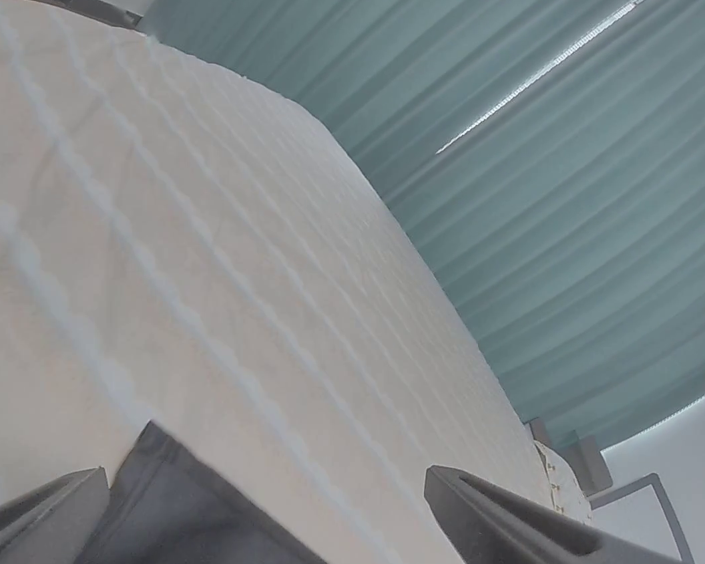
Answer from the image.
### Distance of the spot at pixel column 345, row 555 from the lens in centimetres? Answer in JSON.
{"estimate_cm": 21}

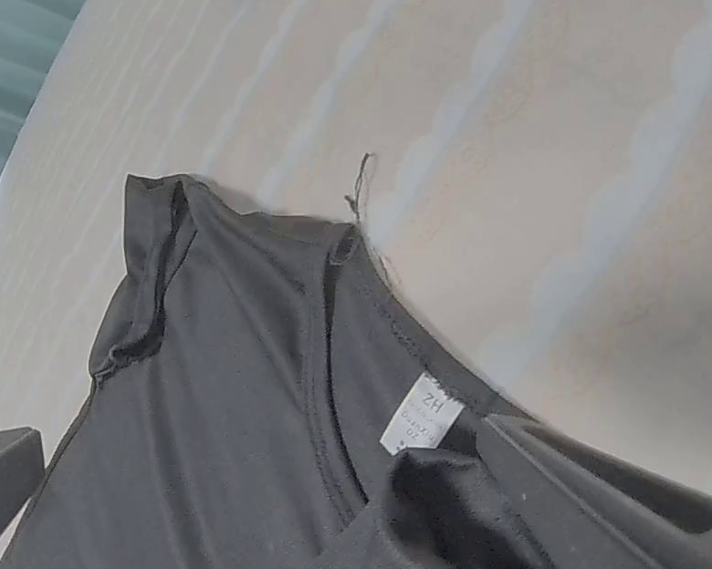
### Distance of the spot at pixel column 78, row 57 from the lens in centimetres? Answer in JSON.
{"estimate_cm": 78}

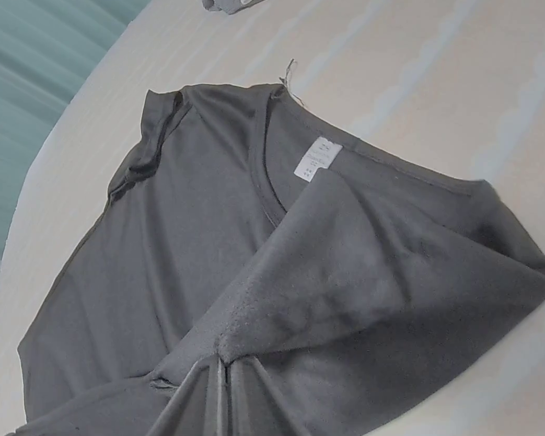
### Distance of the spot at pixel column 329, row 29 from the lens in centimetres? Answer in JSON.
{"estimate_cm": 23}

